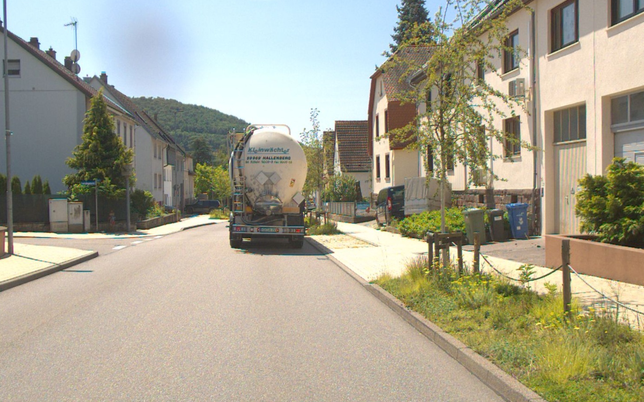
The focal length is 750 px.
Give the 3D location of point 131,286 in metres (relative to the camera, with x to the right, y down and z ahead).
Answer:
(-3.61, 1.55, 14.12)

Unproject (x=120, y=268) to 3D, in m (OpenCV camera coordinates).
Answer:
(-4.75, 1.53, 17.56)

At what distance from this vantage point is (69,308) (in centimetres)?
1104

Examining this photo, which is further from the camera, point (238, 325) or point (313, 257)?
point (313, 257)

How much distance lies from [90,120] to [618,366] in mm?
35149

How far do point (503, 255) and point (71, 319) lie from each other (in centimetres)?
1241

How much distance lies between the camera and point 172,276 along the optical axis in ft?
52.1

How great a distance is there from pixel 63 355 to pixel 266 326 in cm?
281

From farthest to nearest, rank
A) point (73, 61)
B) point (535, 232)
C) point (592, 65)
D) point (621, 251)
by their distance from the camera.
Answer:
1. point (73, 61)
2. point (535, 232)
3. point (592, 65)
4. point (621, 251)

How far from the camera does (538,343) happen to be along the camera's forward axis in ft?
23.4

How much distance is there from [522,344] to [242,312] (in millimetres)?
4729

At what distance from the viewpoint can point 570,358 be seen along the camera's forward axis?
6.27m

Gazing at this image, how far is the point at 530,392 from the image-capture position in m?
5.93

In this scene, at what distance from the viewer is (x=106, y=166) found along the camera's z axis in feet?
121

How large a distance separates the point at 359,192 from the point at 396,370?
6437 centimetres

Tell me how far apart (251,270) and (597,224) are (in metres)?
7.46

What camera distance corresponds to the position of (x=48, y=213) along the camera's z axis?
112ft

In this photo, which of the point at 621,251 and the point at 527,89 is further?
the point at 527,89

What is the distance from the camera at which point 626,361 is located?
6.19 metres

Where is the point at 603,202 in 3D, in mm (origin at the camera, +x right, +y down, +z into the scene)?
(5311, 21, 14554)

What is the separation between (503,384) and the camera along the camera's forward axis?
6.36 metres

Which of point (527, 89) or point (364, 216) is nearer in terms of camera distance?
point (527, 89)

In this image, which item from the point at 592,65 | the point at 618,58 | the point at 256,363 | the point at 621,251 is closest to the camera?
the point at 256,363
